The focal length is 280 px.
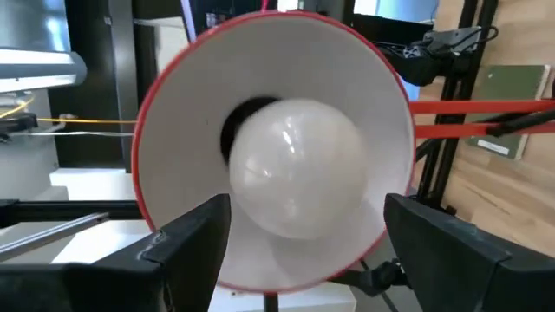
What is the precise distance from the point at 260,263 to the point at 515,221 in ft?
2.082

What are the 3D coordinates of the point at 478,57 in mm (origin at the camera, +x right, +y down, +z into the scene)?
(439, -222, 624)

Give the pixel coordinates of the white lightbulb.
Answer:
(295, 169)

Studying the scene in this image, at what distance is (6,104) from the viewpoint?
2.116 m

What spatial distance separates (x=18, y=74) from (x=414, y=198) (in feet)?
6.024

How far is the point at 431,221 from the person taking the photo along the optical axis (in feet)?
0.256

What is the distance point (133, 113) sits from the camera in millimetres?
2629

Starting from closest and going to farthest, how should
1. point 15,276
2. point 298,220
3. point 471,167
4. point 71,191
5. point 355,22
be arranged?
point 15,276 < point 298,220 < point 471,167 < point 355,22 < point 71,191

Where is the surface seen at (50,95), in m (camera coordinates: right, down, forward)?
(-2.102, -0.549, 2.511)

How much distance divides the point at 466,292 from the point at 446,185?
0.776 meters

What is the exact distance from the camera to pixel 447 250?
71mm

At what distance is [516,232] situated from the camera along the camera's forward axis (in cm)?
55.3

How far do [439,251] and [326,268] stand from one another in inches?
3.37

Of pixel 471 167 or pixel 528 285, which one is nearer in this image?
pixel 528 285

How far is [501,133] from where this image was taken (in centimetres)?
26.5

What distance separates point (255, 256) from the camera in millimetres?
144

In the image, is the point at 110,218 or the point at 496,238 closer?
the point at 496,238

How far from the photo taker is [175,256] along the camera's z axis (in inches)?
2.49
